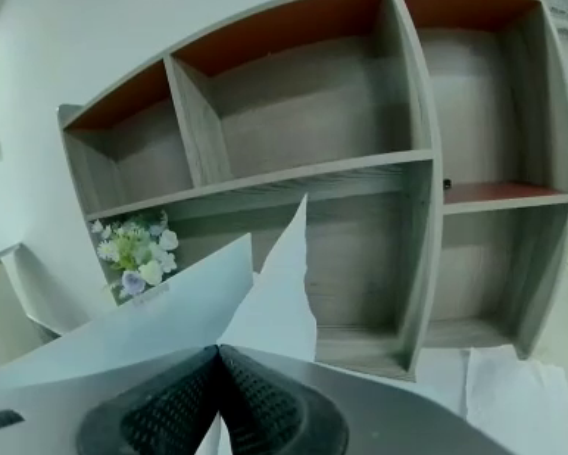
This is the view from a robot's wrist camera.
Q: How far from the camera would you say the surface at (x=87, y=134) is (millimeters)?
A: 360 mm.
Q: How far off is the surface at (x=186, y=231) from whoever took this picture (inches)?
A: The camera is 18.5 in from the surface at (x=186, y=231).
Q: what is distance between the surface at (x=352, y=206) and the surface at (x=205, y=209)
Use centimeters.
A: It's about 28.6 cm.
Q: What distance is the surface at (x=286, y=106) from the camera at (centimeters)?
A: Approximately 36.9 cm.
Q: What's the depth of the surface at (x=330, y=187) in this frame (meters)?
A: The surface at (x=330, y=187) sits about 0.391 m away.
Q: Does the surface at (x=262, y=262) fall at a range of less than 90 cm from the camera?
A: yep
